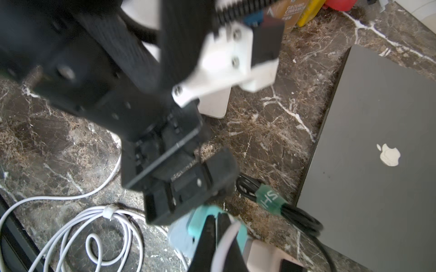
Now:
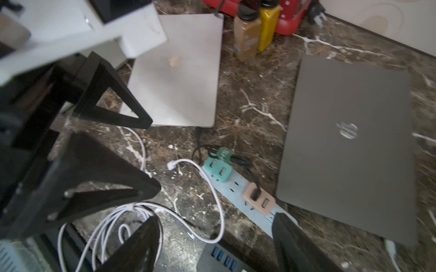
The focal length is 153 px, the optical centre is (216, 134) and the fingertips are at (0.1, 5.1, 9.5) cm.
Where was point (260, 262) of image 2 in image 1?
out of view
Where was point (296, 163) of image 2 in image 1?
[321, 186]
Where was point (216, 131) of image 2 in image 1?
[226, 125]
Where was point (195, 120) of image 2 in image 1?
[201, 107]
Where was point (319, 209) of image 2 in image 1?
[338, 247]
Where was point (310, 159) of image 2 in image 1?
[338, 183]
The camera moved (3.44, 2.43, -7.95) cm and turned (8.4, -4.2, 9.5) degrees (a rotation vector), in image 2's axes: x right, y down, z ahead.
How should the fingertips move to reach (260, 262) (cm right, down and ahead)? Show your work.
Match in image 1: out of view, so can't triangulate
Depth ≈ 24.8 cm
Right of the camera ≈ 7.1 cm
Down from the camera ≈ 19.4 cm
From the fingertips = (right, down, depth) − fingertips = (7.1, 19.4, 24.8) − (0.1, 5.1, 9.5) = (7.0, 14.3, 15.3) cm
Would the fingertips close on that exact spot? no
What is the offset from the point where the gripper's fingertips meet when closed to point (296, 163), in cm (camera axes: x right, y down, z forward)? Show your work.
Match in image 1: (321, 186)
Lens distortion: small
Corrected for the turn = (321, 186) rotated by (-8.4, 4.2, -9.5) degrees = (355, 195)
Shift in x = 355 − 296 = 59 px
Pixels from centre = 355 − 216 = 139 px
Depth = (focal length × move right − pixels from centre × move ahead) / shift = (153 × 3.44 − 139 × (-7.95)) / 59 = (526.32 − (-1105.05)) / 59 = 1631.37 / 59 = 27.7 cm
Right of the camera ≈ 14.4 cm
Down from the camera ≈ 4.9 cm
From the fingertips = (right, down, depth) − fingertips = (14.4, 4.9, 27.7) − (0.1, 5.1, 9.5) = (14.3, -0.2, 18.2) cm
Would the fingertips close on that exact spot? no
